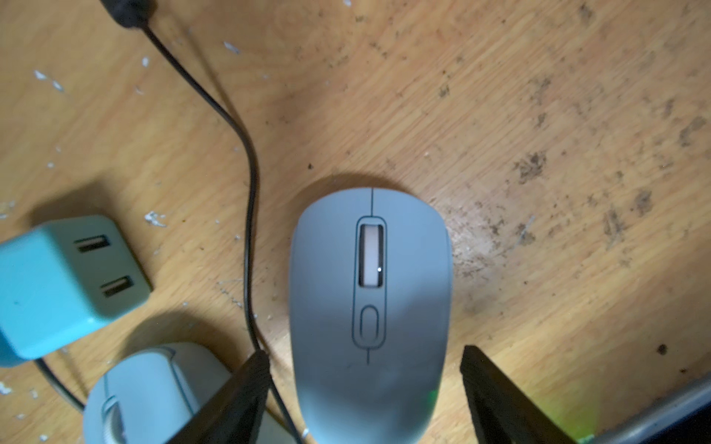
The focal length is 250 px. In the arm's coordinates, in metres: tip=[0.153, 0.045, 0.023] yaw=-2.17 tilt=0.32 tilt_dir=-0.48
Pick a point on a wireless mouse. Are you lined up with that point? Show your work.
Wireless mouse: at (369, 300)
Where the gripper would land: (372, 363)
Offset right in the picture ~ -0.001 m
Offset up in the picture ~ 0.028 m
Picture right, in the arm's axes = (cos(yaw), sin(yaw)) = (cos(-2.17), sin(-2.17)) = (-0.564, -0.826)
Picture up, in the arm's axes = (-sin(yaw), cos(yaw)) = (0.826, -0.564)
Move = offset right * picture right + offset up * picture up = -0.001 * (-0.564, -0.826) + 0.028 * (0.826, -0.564) = (0.024, -0.015) m
Goal = tip + move = (0.153, 0.045) + (0.024, -0.015) = (0.177, 0.030) m
Distance to move = sqrt(0.024**2 + (-0.015)**2) = 0.028 m
Lined up (within 0.02 m)? 0.028 >= 0.02, so no
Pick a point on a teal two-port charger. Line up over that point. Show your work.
Teal two-port charger: at (64, 276)
Where the gripper would land: (372, 363)
Offset right in the picture ~ -0.111 m
Offset up in the picture ~ 0.033 m
Picture right, in the arm's axes = (cos(yaw), sin(yaw)) = (cos(-2.17), sin(-2.17)) = (-0.564, -0.826)
Picture up, in the arm's axes = (-sin(yaw), cos(yaw)) = (0.826, -0.564)
Move = offset right * picture right + offset up * picture up = -0.111 * (-0.564, -0.826) + 0.033 * (0.826, -0.564) = (0.090, 0.073) m
Goal = tip + move = (0.153, 0.045) + (0.090, 0.073) = (0.243, 0.118) m
Distance to move = sqrt(0.090**2 + 0.073**2) = 0.116 m
Already lined up (within 0.02 m)? 0.116 >= 0.02, so no
